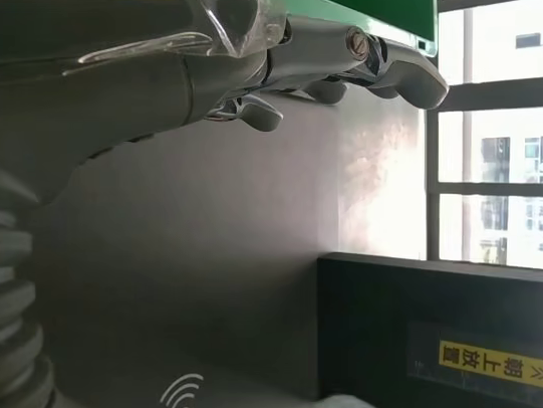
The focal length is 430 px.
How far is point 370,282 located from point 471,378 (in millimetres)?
111

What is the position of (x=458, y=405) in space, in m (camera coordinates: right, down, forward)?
(0.150, 0.163, 0.328)

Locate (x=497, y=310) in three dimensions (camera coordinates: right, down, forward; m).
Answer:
(0.172, 0.081, 0.308)

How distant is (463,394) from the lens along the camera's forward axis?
0.326m

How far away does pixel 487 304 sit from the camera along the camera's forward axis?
0.313 m

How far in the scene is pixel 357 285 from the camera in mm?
382

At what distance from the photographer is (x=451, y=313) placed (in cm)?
33.0

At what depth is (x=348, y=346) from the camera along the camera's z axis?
1.274 ft

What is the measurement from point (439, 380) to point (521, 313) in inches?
3.52

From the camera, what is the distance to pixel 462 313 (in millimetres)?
325

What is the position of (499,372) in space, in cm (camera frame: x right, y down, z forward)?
(17.4, 12.9, 30.8)

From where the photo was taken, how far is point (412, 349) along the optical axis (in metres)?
0.352

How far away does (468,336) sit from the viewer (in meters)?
0.322

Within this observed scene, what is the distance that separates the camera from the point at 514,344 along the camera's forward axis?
30.1 centimetres
